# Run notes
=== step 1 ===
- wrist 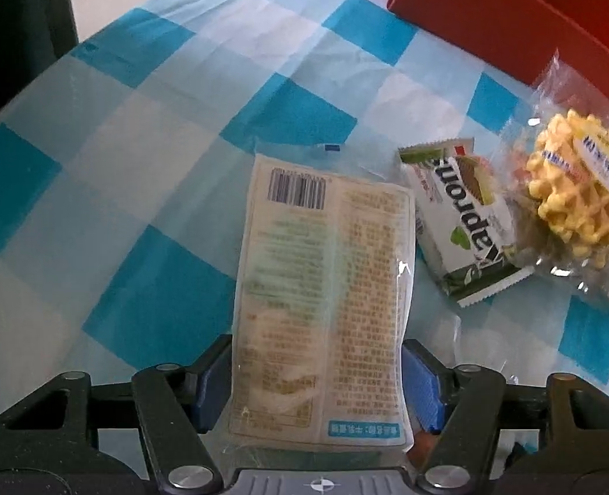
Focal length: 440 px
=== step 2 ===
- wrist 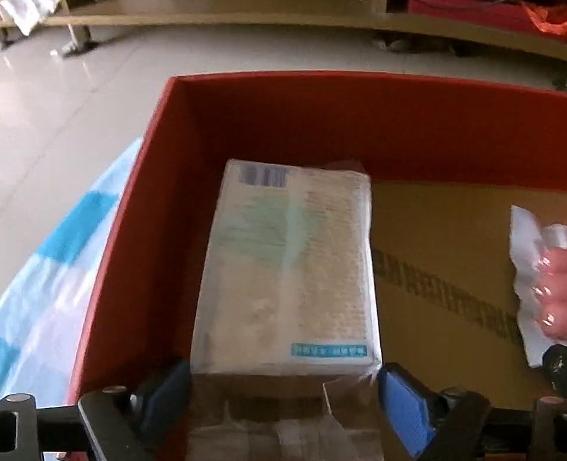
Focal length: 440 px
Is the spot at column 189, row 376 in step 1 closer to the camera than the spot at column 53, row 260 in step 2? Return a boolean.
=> true
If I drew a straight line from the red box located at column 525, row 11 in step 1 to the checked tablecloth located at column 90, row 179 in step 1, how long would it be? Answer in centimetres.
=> 29 cm
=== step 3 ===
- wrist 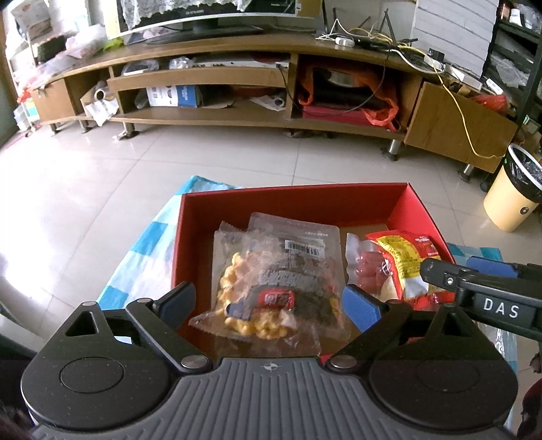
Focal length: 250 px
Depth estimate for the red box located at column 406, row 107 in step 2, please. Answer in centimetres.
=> 22 cm
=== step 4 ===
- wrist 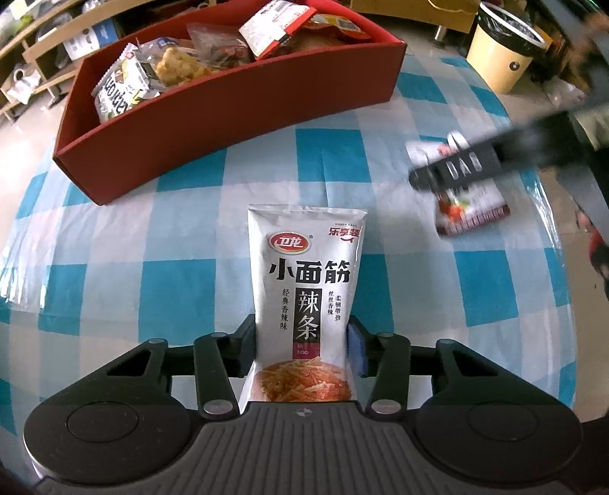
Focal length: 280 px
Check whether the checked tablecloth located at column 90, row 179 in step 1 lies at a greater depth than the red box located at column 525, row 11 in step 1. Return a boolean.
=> false
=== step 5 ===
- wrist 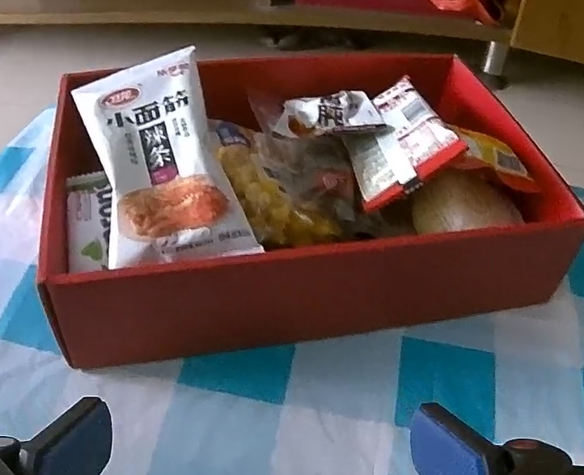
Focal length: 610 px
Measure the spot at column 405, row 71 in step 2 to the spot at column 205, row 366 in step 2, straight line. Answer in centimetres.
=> 76 cm
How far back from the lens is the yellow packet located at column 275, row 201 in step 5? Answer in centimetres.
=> 31 cm
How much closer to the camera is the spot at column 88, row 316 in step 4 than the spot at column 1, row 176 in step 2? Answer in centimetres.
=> 56 cm
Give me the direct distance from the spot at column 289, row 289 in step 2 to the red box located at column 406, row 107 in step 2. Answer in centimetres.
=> 12 cm
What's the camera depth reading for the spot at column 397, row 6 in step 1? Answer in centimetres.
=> 27 cm
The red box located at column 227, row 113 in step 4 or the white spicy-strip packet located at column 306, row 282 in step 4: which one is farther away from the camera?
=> the red box
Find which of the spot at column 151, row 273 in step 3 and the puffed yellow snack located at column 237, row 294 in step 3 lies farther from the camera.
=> the spot at column 151, row 273 in step 3
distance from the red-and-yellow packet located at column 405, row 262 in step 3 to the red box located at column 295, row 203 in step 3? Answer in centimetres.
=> 14 cm
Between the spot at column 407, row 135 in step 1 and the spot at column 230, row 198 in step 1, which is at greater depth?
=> the spot at column 407, row 135 in step 1
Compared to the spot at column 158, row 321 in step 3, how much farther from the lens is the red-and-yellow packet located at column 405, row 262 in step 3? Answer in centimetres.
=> 13 cm
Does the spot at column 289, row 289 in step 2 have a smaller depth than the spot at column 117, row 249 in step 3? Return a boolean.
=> true
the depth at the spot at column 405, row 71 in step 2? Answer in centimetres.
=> 77 cm
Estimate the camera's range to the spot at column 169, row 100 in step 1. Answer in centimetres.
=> 21 cm
